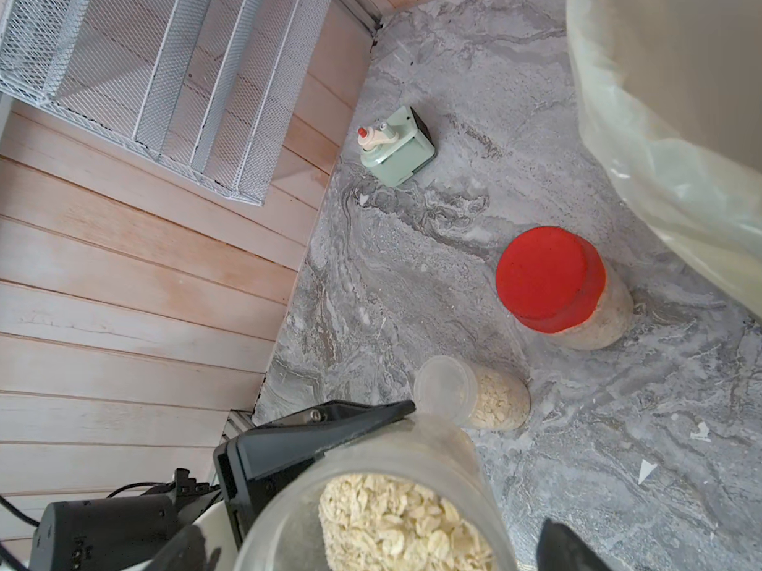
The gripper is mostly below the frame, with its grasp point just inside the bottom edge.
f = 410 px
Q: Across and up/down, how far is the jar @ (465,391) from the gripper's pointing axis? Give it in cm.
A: Go 6.7 centimeters right and 11.0 centimeters down.
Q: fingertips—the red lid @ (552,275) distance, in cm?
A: Approximately 23.6 centimeters.
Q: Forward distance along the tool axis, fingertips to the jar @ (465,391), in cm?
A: The jar @ (465,391) is 20.6 centimeters ahead.
